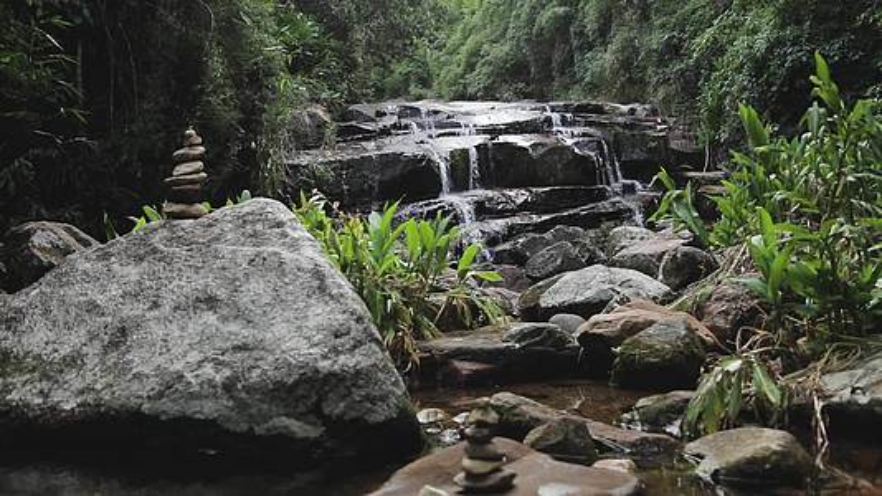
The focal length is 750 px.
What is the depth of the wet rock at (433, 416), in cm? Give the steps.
Edge pixels: (416, 418), (447, 413)
Real size ≈ 17.6 cm
Size in pixels = sqrt((447 - 416)^2 + (418 - 413)^2) = 31 px
Depth = focal length * real size / size in pixels = 750 * 17.6 / 31 = 425.8 cm
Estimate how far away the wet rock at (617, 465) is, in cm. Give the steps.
Edge pixels: (594, 462), (636, 468)
Real size ≈ 18.4 cm
Size in pixels = sqrt((636 - 594)^2 + (468 - 462)^2) = 42 px
Depth = focal length * real size / size in pixels = 750 * 18.4 / 42 = 328.6 cm
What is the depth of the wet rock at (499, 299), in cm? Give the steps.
Edge pixels: (482, 289), (518, 302)
Real size ≈ 36.4 cm
Size in pixels = sqrt((518 - 482)^2 + (302 - 289)^2) = 38 px
Depth = focal length * real size / size in pixels = 750 * 36.4 / 38 = 718.4 cm
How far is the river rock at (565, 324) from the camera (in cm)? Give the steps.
Edge pixels: (551, 317), (576, 331)
Real size ≈ 23.2 cm
Size in pixels = sqrt((576 - 551)^2 + (331 - 317)^2) = 29 px
Depth = focal length * real size / size in pixels = 750 * 23.2 / 29 = 600.0 cm
